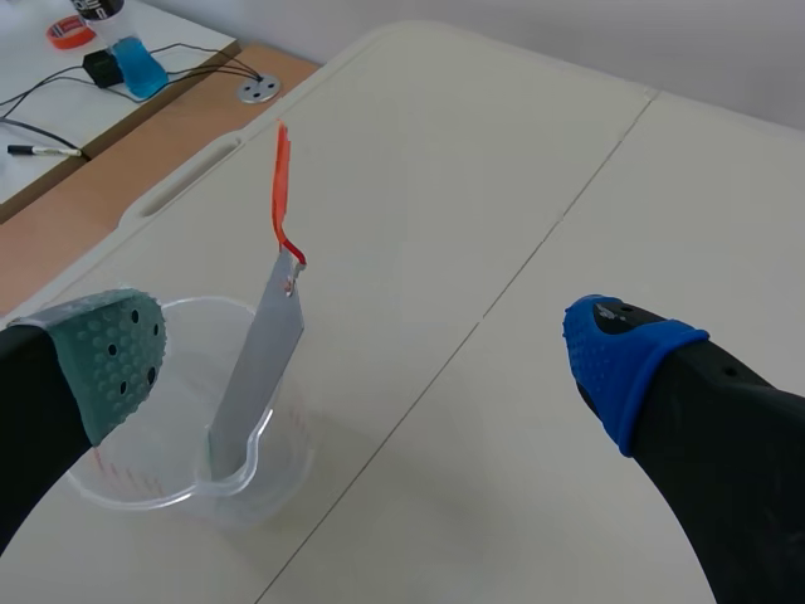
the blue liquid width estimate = 6.0 centimeters
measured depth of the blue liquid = 83.5 centimeters
